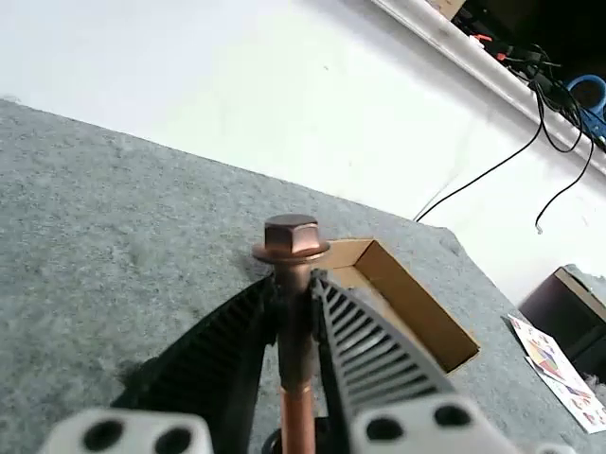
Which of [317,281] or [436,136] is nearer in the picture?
[317,281]

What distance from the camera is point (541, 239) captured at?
112.6 centimetres

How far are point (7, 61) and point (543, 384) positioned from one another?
25.15 inches

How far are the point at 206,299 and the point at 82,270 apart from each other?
8.5 cm

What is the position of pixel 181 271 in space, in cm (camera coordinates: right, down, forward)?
(-9.3, 3.4, 32.4)

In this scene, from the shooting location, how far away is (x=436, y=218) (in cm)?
87.0

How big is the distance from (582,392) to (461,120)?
16.22 inches

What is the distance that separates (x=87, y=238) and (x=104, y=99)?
0.604 ft

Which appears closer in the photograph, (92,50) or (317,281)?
(317,281)

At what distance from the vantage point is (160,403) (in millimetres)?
81

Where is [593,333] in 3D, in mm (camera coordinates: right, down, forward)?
(957, 349, 1409)

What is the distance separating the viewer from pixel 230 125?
0.49 m

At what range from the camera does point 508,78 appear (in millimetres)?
718

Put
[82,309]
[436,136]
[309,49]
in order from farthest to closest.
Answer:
[436,136]
[309,49]
[82,309]

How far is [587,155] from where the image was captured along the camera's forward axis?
995 mm

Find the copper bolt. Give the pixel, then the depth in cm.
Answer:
(291, 238), 10.4 cm

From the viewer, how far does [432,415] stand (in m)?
0.07

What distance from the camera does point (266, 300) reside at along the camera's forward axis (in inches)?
4.69
